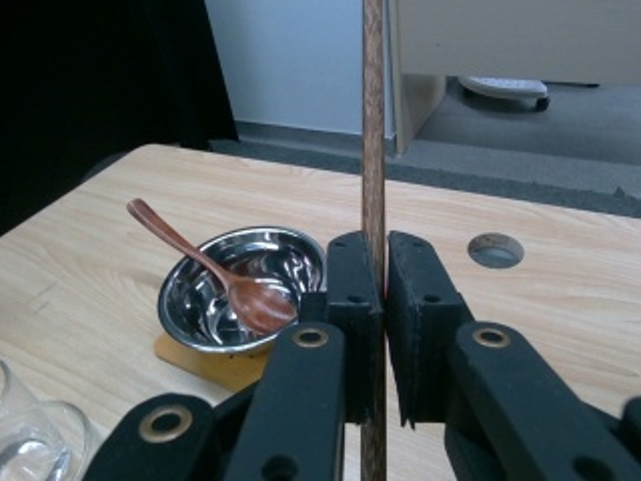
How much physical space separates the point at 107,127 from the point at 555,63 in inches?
58.54

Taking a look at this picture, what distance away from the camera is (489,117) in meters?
1.805

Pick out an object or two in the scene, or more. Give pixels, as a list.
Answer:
- stick (373,121)

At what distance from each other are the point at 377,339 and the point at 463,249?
349mm

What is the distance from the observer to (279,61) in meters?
1.694

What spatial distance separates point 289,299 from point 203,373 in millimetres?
88

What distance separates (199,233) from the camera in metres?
0.489

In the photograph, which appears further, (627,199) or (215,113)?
(215,113)

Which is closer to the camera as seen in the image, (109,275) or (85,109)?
(109,275)

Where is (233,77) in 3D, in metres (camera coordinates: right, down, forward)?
(-0.366, -0.692, 1.855)

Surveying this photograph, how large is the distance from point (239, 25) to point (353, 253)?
1.806 meters

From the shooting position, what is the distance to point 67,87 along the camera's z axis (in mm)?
1407

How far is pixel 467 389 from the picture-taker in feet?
0.212

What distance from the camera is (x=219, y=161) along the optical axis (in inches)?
24.03

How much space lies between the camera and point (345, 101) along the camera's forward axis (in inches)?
65.50

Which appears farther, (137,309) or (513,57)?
(513,57)

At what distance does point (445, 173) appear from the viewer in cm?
154.3

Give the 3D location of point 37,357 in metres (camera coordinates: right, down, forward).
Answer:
(-0.245, 0.102, 0.385)
